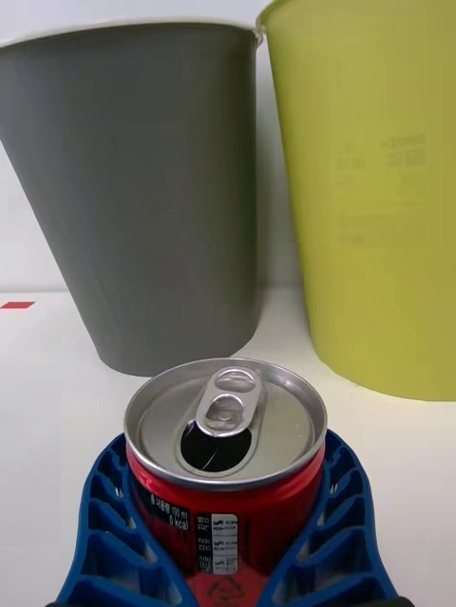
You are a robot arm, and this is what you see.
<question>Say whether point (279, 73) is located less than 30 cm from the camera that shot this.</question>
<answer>yes</answer>
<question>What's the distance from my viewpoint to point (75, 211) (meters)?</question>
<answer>0.237 m</answer>
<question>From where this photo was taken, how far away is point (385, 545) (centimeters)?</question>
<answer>16.4 cm</answer>
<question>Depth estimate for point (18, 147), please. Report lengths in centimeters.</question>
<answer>22.9 cm</answer>
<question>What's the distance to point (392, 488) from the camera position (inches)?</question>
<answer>7.4 in</answer>
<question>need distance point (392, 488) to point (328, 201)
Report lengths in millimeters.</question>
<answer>156 mm</answer>
